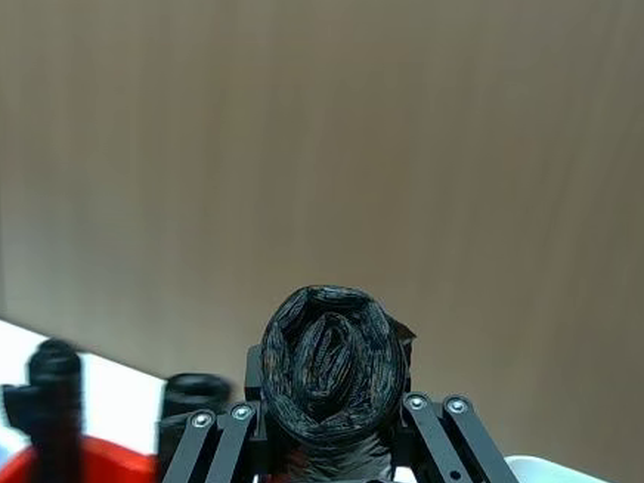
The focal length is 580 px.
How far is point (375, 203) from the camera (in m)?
0.47
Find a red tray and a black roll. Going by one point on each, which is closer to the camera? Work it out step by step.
Red tray: pixel (118, 474), depth ≈ 41.4 cm
Black roll: pixel (336, 356), depth ≈ 13.6 cm
Depths: 13.6 < 41.4
Closer to the camera: black roll
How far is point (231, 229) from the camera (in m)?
0.53
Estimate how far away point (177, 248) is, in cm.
55.6
